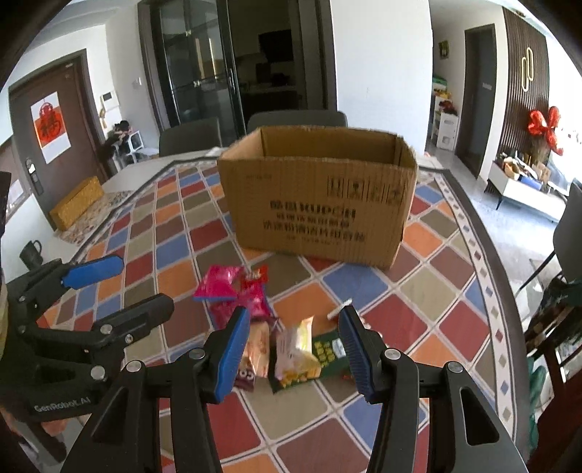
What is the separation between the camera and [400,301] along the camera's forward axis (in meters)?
0.26

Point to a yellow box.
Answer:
[76,206]

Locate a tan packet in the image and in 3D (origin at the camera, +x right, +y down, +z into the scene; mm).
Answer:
(256,349), at (-35, 94, 197)

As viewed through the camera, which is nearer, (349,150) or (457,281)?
(457,281)

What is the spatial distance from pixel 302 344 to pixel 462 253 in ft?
1.01

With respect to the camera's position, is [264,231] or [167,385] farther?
[264,231]

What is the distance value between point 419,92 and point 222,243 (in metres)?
1.42

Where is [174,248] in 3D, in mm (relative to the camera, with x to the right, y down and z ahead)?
(-220, -5, 370)

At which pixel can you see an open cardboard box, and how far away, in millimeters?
(320, 204), 249 millimeters

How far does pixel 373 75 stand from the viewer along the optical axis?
966 mm

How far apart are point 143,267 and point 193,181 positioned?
0.32 m

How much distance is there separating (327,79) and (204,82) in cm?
99.8

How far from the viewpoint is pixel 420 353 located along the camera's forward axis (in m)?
0.21

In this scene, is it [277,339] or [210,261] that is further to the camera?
[210,261]

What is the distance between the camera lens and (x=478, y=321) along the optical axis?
0.705 feet

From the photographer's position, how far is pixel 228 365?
0.257 ft

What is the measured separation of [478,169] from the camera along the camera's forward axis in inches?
76.99

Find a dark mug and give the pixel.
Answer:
[31,251]

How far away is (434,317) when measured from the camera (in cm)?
23.4

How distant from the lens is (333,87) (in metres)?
1.09

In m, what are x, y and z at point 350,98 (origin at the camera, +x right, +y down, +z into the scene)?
(0.347, -0.934, 1.115)
